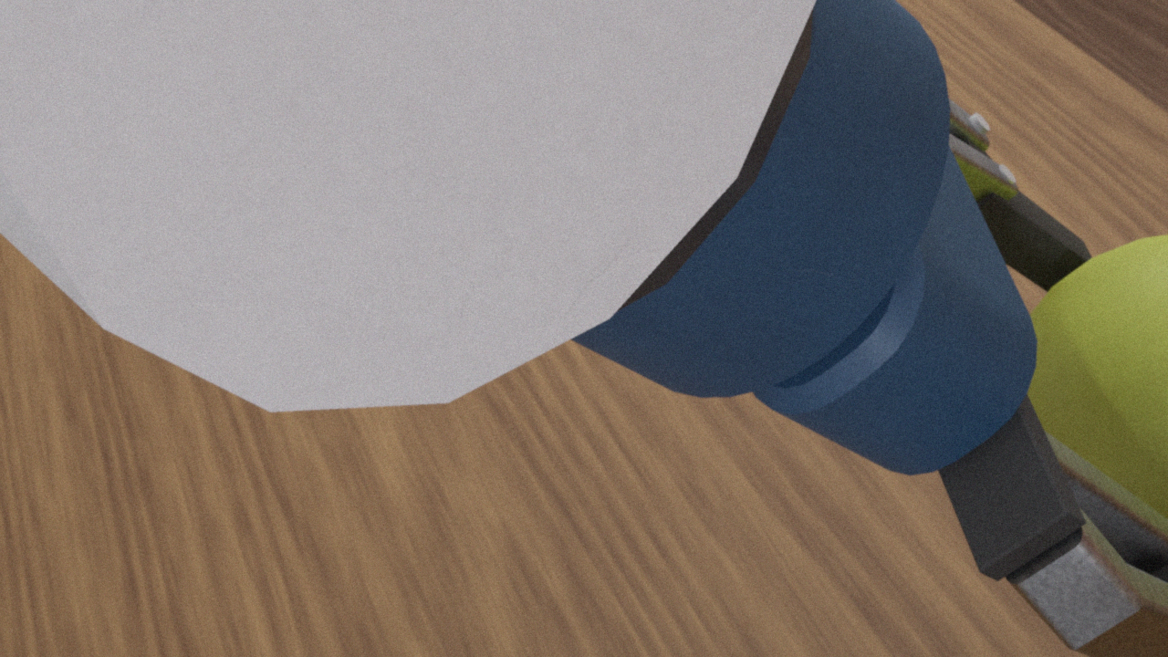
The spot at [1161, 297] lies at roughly 15 inches from the camera.
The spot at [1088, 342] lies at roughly 15 inches from the camera.
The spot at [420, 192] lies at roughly 9 inches from the camera.
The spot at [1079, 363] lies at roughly 15 inches from the camera.
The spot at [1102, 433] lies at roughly 14 inches from the camera.
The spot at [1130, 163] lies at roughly 26 inches from the camera.
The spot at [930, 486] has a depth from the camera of 21 inches.
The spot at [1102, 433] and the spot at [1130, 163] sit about 13 inches from each other.
